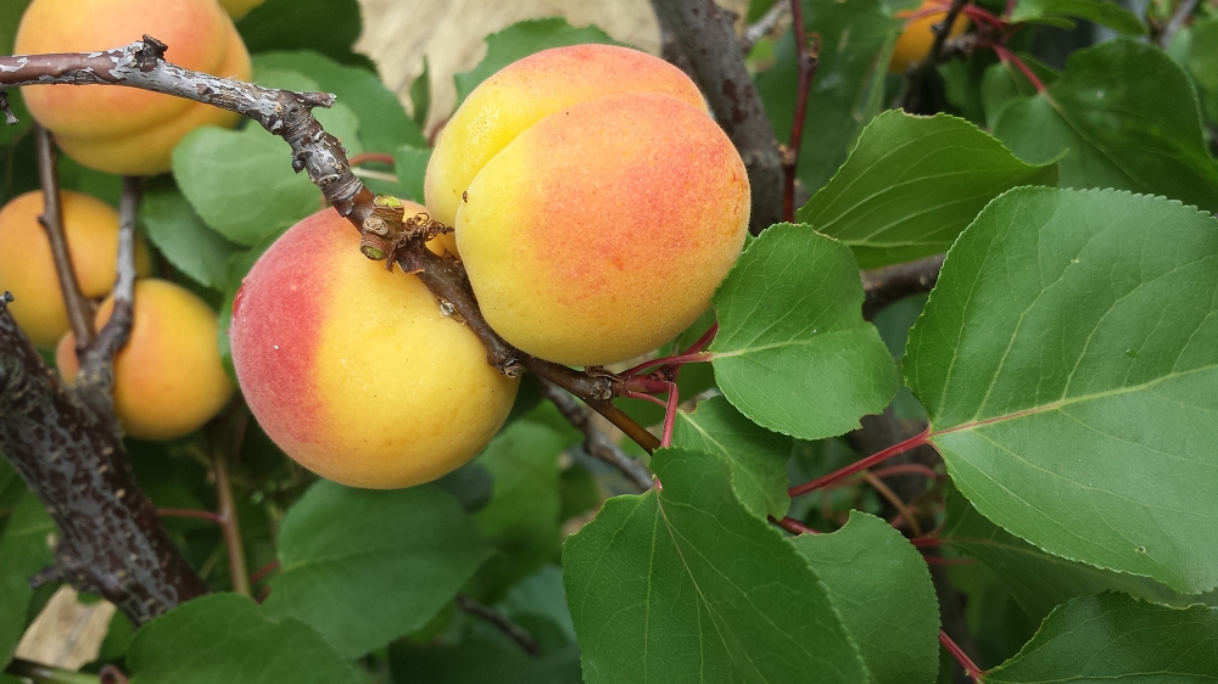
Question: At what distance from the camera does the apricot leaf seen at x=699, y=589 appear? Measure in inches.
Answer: Its depth is about 6.2 inches.

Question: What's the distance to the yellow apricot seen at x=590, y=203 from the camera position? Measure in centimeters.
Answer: 15.2 centimeters from the camera.

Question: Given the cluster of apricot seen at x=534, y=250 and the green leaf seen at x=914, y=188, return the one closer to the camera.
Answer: It looks like the cluster of apricot is nearer.

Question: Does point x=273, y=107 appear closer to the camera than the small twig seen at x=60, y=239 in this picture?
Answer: Yep

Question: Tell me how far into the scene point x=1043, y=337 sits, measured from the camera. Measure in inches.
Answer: Looks like 6.9 inches.

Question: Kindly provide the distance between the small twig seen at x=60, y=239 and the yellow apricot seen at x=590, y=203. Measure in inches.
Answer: Looks like 6.5 inches.

